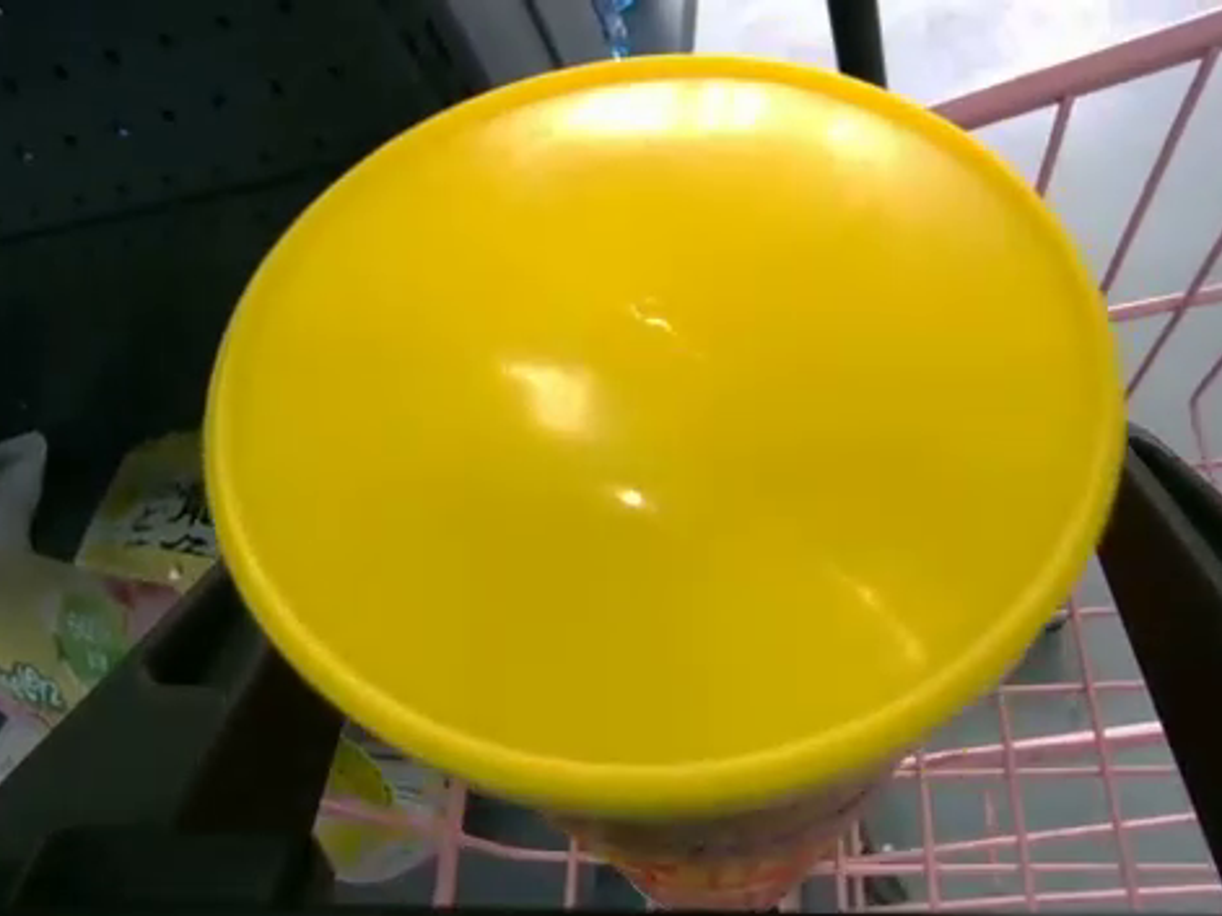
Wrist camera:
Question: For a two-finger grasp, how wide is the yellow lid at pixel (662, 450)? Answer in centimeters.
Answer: 7.0

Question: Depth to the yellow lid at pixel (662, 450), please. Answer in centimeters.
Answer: 6.9

